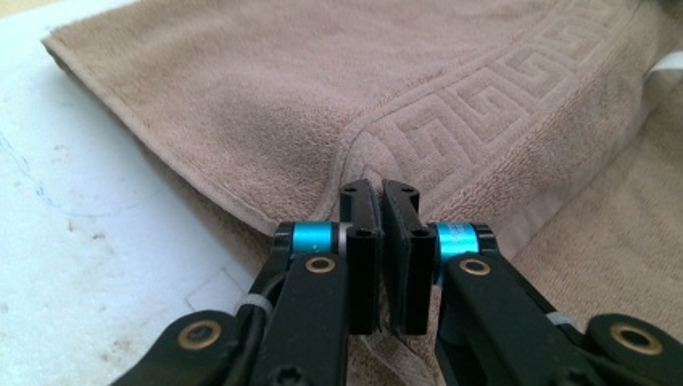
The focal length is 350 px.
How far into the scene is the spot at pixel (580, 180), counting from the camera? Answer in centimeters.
It's about 19.4cm away.
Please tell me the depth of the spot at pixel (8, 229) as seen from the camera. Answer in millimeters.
The spot at pixel (8, 229) sits about 160mm away.
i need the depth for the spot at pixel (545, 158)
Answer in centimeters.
It's about 17.6cm away.
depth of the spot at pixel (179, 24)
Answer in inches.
The depth is 8.9in.
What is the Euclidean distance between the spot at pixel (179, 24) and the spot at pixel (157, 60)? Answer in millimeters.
About 34mm, straight-line.
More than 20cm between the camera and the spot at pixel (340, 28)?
yep
